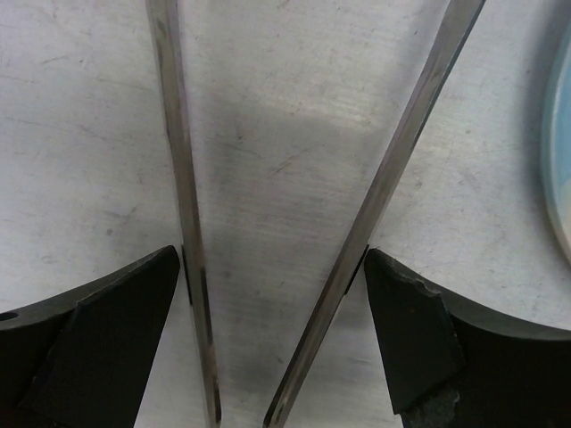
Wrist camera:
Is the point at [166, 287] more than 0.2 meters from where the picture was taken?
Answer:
No
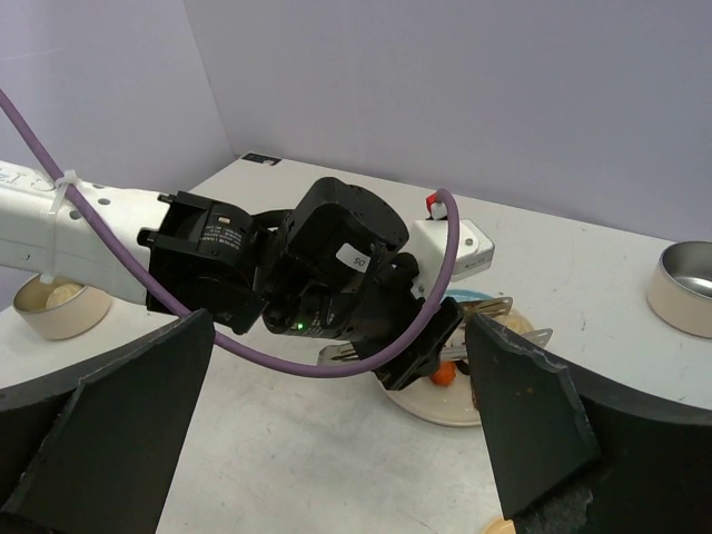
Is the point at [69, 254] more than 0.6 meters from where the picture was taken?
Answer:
No
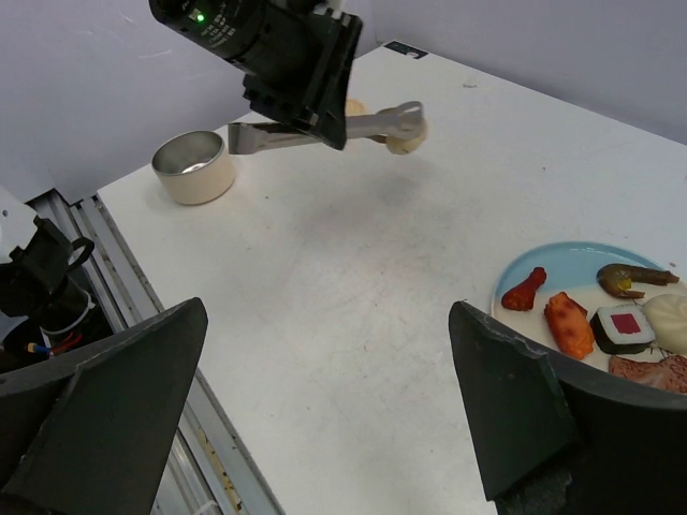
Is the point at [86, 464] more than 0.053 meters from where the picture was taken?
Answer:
Yes
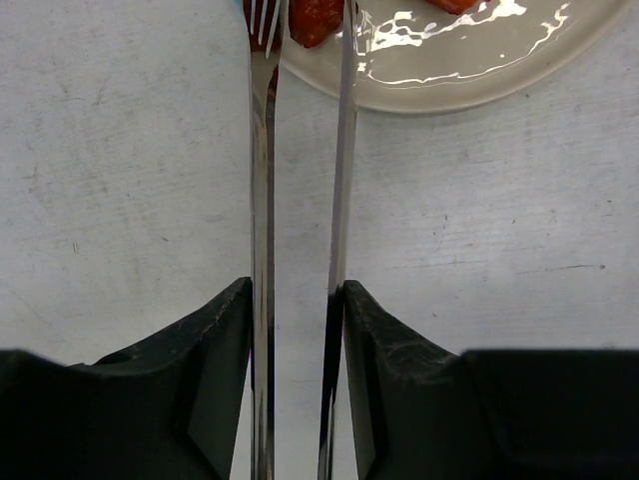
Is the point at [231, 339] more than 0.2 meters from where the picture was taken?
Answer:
No
